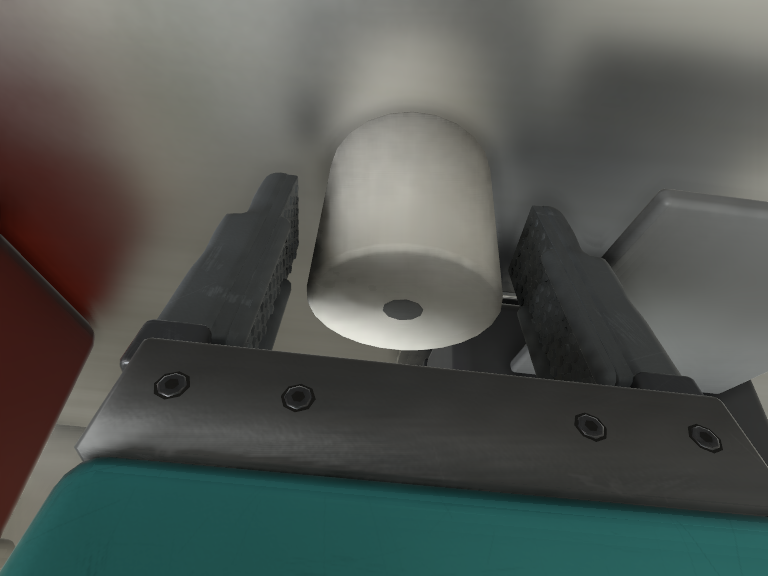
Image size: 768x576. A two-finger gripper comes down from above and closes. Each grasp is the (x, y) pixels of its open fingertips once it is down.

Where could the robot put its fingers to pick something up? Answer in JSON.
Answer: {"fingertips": [[289, 228], [527, 239]]}

